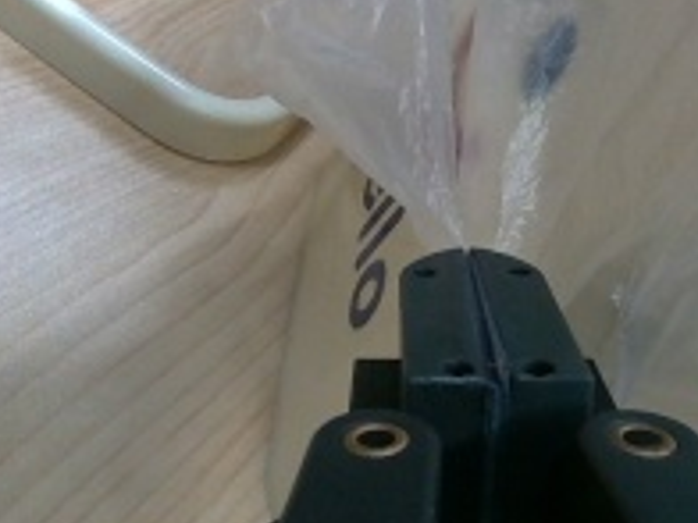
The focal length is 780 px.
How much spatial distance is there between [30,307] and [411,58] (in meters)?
0.099

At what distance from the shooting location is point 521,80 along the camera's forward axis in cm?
15.2

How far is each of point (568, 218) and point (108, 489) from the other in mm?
109

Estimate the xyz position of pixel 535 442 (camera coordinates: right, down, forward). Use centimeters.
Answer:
(2.0, 1.9, 8.1)

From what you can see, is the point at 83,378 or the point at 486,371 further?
the point at 83,378

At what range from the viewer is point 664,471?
2.66 inches

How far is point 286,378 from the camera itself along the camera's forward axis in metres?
0.195

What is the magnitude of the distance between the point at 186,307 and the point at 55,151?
0.166ft

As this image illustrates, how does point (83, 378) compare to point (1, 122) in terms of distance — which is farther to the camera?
point (1, 122)

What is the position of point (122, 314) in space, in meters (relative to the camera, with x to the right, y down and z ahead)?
(-0.053, 0.013, 0.184)

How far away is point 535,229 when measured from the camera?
0.466ft

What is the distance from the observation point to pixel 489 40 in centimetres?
16.0

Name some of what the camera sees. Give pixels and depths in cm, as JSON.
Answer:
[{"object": "bin wall", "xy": [332, 329], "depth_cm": 19.1}]

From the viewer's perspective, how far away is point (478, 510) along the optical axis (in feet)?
0.267

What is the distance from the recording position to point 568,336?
0.088 metres

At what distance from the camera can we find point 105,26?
20.2cm

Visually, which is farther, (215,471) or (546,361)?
(215,471)

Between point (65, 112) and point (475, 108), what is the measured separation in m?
0.109
